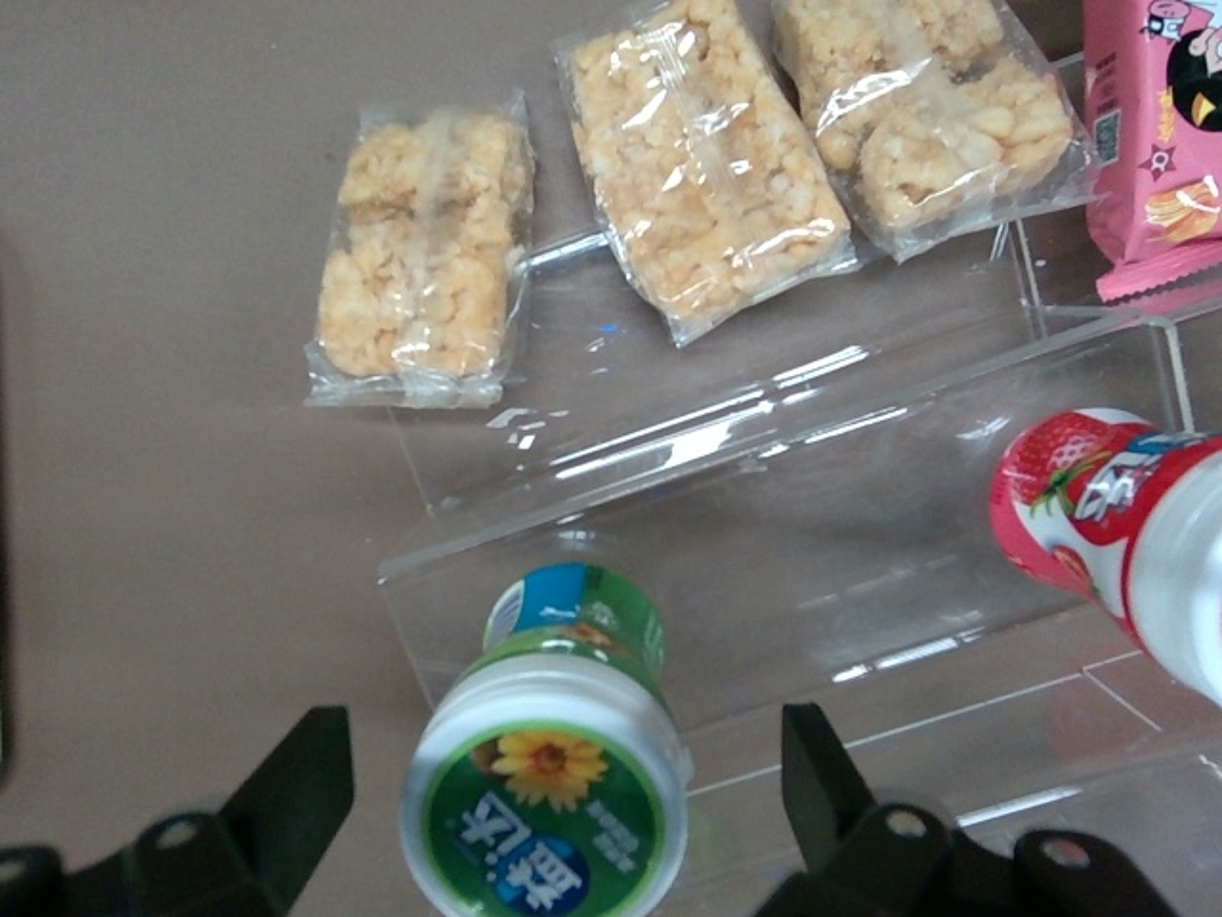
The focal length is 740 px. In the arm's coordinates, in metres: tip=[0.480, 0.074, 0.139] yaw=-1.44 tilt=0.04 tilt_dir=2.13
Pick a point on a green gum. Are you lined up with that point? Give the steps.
Green gum: at (550, 772)
Where the gripper would land: (573, 712)
Gap right in the image ≈ -0.002 m
Gap up in the image ≈ -0.002 m
Image right, in the arm's axes = (cos(yaw), sin(yaw)) = (cos(-1.44), sin(-1.44)) = (0.130, -0.991)
Image up, in the arm's axes = (-sin(yaw), cos(yaw)) = (0.991, 0.130)
Move = gap right · image right + gap up · image up = -0.002 · (0.130, -0.991) + (-0.002) · (0.991, 0.130) = (-0.002, 0.002) m
New position = tip + move = (0.480, 0.074) + (-0.002, 0.002) = (0.478, 0.076) m
Distance to move = √((-0.002)² + 0.002²) = 0.003 m
Lined up (within 0.02 m)? 0.003 < 0.02, so yes
